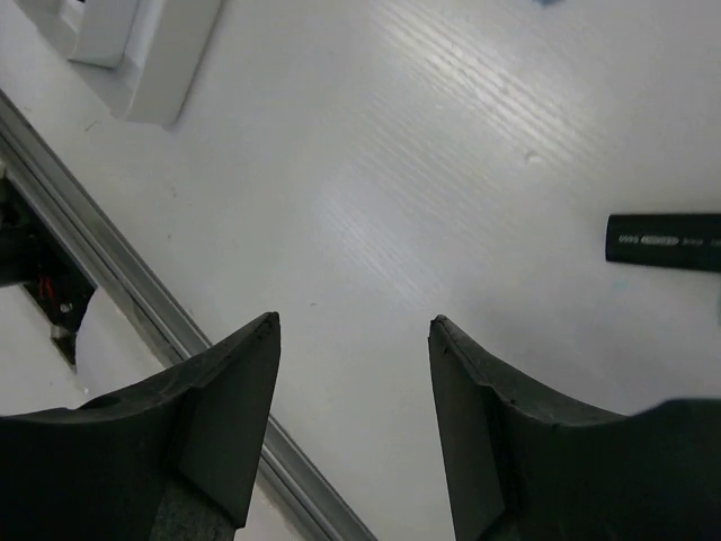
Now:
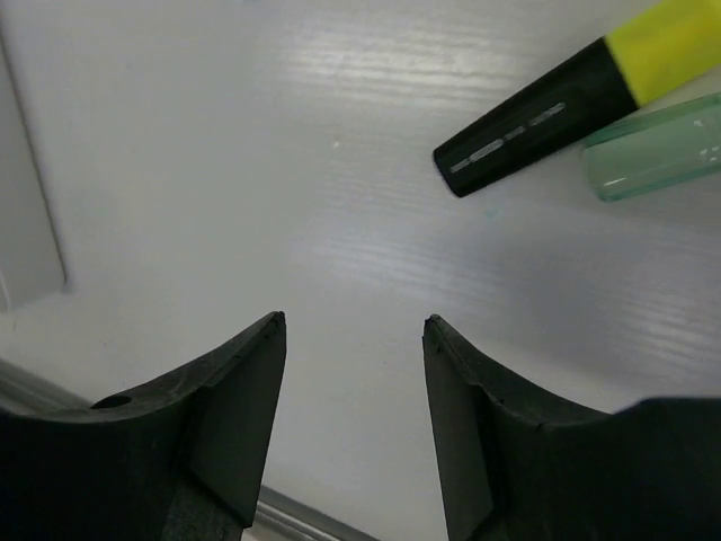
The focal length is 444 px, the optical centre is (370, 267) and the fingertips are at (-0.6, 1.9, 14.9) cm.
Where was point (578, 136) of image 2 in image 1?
out of view
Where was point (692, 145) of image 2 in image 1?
out of view
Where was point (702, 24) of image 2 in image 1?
out of view
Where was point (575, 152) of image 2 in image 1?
[719, 281]
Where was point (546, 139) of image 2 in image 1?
[712, 261]
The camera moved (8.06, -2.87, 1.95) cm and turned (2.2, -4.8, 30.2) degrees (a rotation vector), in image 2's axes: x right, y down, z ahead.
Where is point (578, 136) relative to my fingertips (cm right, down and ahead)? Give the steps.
In image 1: out of view, so can't triangulate
Estimated depth ≈ 15.8 cm
Right of the camera = (x - centre x) · depth / focal length = (578 - 370) · 15.8 / 444 = 7.4 cm
Down from the camera = (y - centre y) · depth / focal length = (136 - 267) · 15.8 / 444 = -4.7 cm
Offset = (right, down, depth) - fingertips = (7.4, -4.7, 15.8) - (-0.6, 1.9, 14.9) = (8.0, -6.6, 0.9) cm
Between the fingers? no
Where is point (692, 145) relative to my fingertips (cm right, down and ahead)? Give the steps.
In image 1: out of view, so can't triangulate
Estimated depth ≈ 14.4 cm
Right of the camera ≈ 10.6 cm
Down from the camera ≈ -4.0 cm
Offset = (right, down, depth) - fingertips = (10.6, -4.0, 14.4) - (-0.6, 1.9, 14.9) = (11.2, -5.9, -0.5) cm
Between the fingers? no
